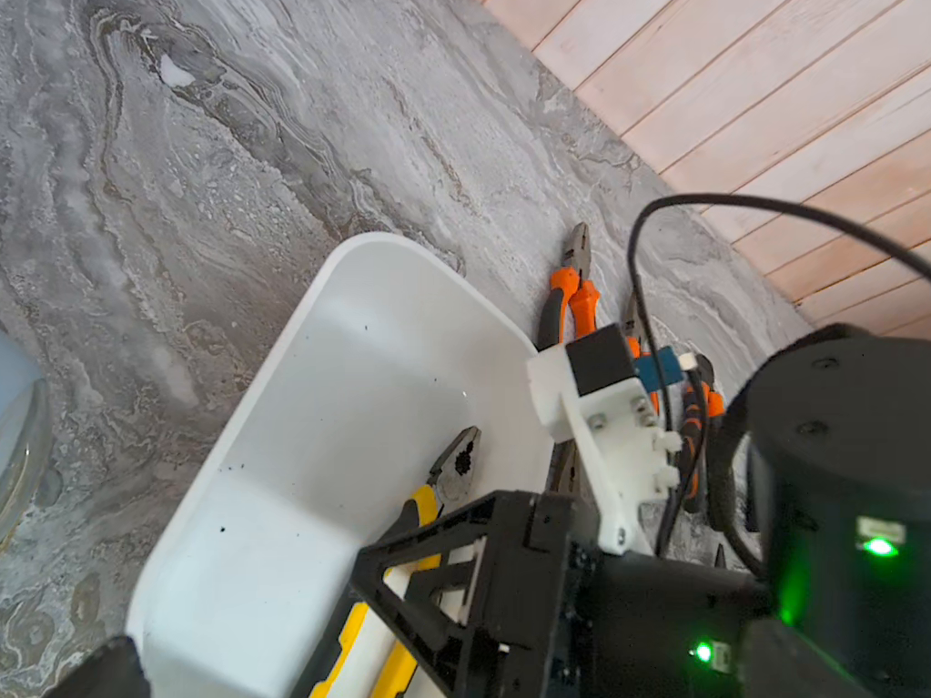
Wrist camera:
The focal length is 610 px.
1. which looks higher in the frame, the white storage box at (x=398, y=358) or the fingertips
the white storage box at (x=398, y=358)
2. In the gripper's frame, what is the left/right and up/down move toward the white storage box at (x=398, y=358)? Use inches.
left by 1.2in and down by 4.5in
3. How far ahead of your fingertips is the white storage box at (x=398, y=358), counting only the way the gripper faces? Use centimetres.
about 26.9cm
